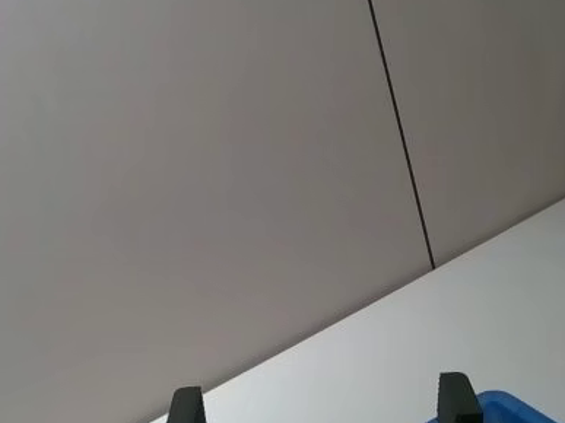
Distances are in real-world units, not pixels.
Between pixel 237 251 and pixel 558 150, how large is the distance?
0.437 m

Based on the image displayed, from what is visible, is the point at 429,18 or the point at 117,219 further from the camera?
the point at 429,18

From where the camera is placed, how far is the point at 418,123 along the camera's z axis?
0.613m

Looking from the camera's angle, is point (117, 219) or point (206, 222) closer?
point (117, 219)

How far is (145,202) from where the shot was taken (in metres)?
0.499

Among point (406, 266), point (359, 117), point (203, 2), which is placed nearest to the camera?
point (203, 2)

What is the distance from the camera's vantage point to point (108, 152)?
0.480 metres

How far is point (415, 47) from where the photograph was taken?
596mm

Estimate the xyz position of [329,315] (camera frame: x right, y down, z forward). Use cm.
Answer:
(4.9, 10.9, 60.4)

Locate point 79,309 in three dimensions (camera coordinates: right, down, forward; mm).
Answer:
(-170, 83, 485)

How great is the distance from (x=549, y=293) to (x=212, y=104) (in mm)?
362

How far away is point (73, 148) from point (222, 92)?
13.7cm

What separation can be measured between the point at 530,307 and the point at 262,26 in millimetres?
358

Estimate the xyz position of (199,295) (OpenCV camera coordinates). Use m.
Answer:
(-0.077, 0.077, 0.534)

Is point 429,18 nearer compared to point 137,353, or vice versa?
point 137,353

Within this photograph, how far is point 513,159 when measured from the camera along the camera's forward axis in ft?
2.237

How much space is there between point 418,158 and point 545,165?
199 millimetres

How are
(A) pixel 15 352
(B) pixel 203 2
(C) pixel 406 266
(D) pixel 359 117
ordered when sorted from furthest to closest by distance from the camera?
(C) pixel 406 266 > (D) pixel 359 117 > (B) pixel 203 2 > (A) pixel 15 352

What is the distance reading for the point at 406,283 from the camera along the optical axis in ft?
2.104

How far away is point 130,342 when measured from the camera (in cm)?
51.0

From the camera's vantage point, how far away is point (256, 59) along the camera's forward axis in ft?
1.719

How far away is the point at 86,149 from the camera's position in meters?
0.472

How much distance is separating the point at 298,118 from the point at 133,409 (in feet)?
1.009
